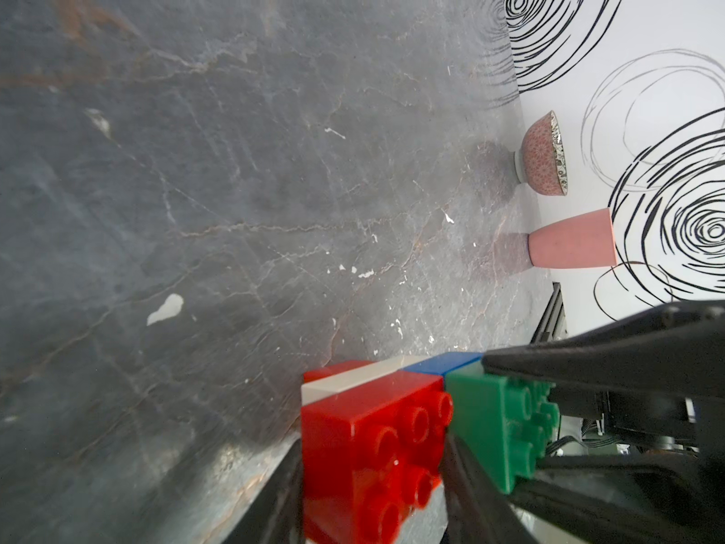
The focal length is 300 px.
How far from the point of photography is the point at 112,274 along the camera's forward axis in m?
0.089

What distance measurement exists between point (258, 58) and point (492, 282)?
28.5 centimetres

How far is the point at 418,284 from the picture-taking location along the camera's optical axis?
211 millimetres

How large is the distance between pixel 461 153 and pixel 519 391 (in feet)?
0.861

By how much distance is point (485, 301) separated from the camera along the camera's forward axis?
0.992 feet

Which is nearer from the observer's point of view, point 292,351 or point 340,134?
point 292,351

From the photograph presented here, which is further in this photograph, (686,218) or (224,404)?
(686,218)

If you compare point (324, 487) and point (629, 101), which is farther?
point (629, 101)

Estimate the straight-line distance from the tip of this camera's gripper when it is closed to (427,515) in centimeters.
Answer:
13.6

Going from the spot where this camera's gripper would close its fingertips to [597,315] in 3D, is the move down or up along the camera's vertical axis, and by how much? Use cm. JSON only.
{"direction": "down", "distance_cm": 3.2}

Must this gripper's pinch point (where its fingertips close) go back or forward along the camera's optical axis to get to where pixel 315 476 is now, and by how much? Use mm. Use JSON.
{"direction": "back", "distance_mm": 17}

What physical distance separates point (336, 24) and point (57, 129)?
0.151 m

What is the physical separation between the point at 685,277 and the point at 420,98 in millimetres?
590

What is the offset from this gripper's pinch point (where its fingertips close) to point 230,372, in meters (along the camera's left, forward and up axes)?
(0.051, 0.016, 0.018)

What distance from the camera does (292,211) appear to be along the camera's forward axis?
139 mm

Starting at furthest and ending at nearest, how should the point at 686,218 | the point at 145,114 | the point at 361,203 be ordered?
the point at 686,218, the point at 361,203, the point at 145,114

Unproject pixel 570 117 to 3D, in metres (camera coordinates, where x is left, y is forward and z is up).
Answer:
(-0.389, 0.554, 0.270)

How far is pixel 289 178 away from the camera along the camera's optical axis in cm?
14.0

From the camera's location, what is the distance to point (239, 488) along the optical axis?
10.7 cm

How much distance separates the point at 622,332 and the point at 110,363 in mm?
164

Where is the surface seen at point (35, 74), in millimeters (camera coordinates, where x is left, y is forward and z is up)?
(85, 83, 48)

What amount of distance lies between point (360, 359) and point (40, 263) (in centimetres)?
12.1

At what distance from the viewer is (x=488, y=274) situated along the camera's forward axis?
1.051 feet

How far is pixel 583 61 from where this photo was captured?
0.527 meters

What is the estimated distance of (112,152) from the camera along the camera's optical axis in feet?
0.305

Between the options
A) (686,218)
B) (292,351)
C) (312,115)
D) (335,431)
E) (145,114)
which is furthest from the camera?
(686,218)

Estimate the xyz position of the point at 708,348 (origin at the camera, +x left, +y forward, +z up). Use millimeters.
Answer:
(-80, 67, -17)
